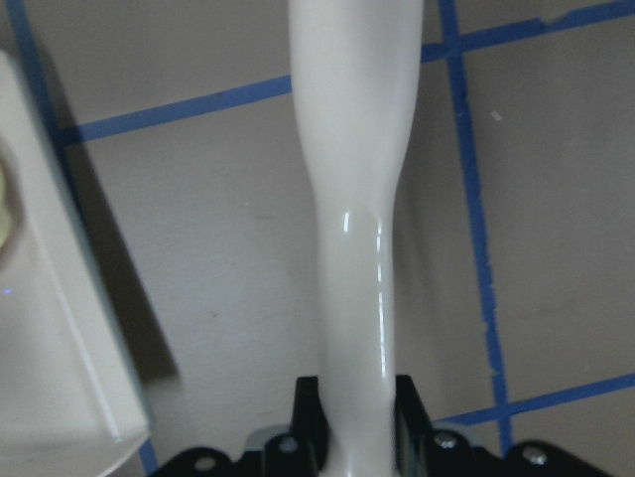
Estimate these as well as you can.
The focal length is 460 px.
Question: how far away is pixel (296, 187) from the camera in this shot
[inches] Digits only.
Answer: 10.9

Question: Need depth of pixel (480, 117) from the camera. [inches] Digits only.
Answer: 10.9

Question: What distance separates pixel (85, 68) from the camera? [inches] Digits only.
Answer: 10.2

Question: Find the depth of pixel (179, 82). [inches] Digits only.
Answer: 10.4

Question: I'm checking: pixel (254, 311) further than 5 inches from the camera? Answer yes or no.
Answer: yes

